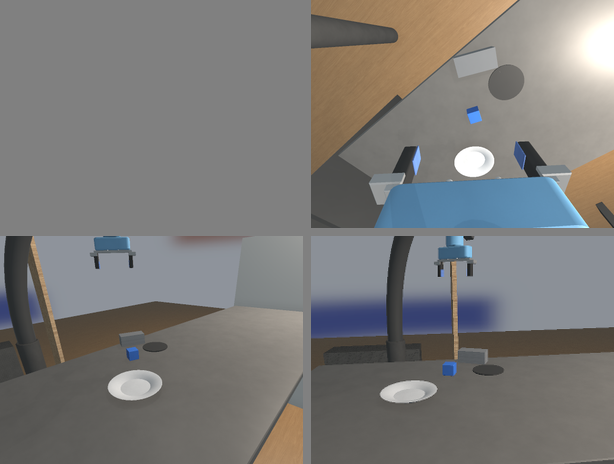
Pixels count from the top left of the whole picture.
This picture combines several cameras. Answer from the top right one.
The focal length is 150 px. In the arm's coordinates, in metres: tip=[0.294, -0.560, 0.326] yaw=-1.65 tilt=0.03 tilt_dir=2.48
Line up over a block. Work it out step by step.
Block: at (475, 62)
Going straight down, the gripper lands at: (460, 80)
Error right in the picture ≈ 0.036 m
Error up in the picture ≈ 0.054 m
Picture right, in the arm's axes = (cos(yaw), sin(yaw)) = (cos(-1.65), sin(-1.65)) = (-0.079, -0.997)
Picture up, in the arm's axes = (-sin(yaw), cos(yaw)) = (0.997, -0.079)
Move = error right × picture right + error up × picture up = 0.036 × (-0.079, -0.997) + 0.054 × (0.997, -0.079) = (0.051, -0.040) m
Goal = tip + move = (0.294, -0.560) + (0.051, -0.040) = (0.345, -0.600) m
Length of the move = √(0.051² + (-0.040)²) = 0.065 m
Already lined up (within 0.02 m)? 0.065 ≥ 0.02, so no
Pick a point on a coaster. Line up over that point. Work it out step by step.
Coaster: at (506, 82)
Going straight down, the gripper lands at: (460, 80)
Error right in the picture ≈ 0.128 m
Error up in the picture ≈ -0.009 m
Picture right, in the arm's axes = (cos(yaw), sin(yaw)) = (cos(-1.65), sin(-1.65)) = (-0.079, -0.997)
Picture up, in the arm's axes = (-sin(yaw), cos(yaw)) = (0.997, -0.079)
Move = error right × picture right + error up × picture up = 0.128 × (-0.079, -0.997) + (-0.009) × (0.997, -0.079) = (-0.019, -0.127) m
Goal = tip + move = (0.294, -0.560) + (-0.019, -0.127) = (0.275, -0.687) m
Length of the move = √((-0.019)² + (-0.127)²) = 0.128 m
Already lined up (within 0.02 m)? 0.128 ≥ 0.02, so no
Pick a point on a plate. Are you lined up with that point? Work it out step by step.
Plate: at (474, 161)
Going straight down, the gripper lands at: (460, 80)
Error right in the picture ≈ 0.041 m
Error up in the picture ≈ -0.299 m
Picture right, in the arm's axes = (cos(yaw), sin(yaw)) = (cos(-1.65), sin(-1.65)) = (-0.079, -0.997)
Picture up, in the arm's axes = (-sin(yaw), cos(yaw)) = (0.997, -0.079)
Move = error right × picture right + error up × picture up = 0.041 × (-0.079, -0.997) + (-0.299) × (0.997, -0.079) = (-0.301, -0.017) m
Goal = tip + move = (0.294, -0.560) + (-0.301, -0.017) = (-0.007, -0.577) m
Length of the move = √((-0.301)² + (-0.017)²) = 0.301 m
Lined up (within 0.02 m)? 0.301 ≥ 0.02, so no
